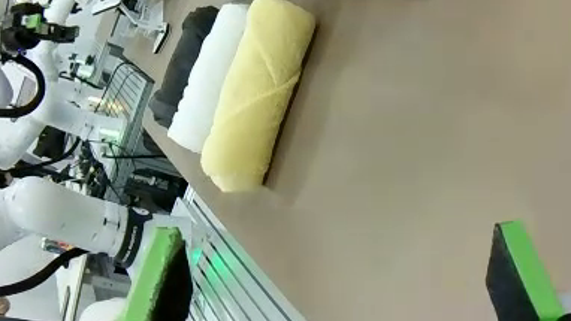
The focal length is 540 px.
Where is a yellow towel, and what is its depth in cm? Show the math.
Location: (265, 70)
Endpoints: (224, 191), (288, 1)
Span in the image = √((288 - 224)² + (191 - 1)²) = 200 px
Physical span ≈ 22.3 cm
Depth = focal length · physical span / span in the image = 540 · 22.3 / 200 = 60.2 cm
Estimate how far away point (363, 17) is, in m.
0.561
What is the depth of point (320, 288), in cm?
46.4
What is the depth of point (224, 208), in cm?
67.7
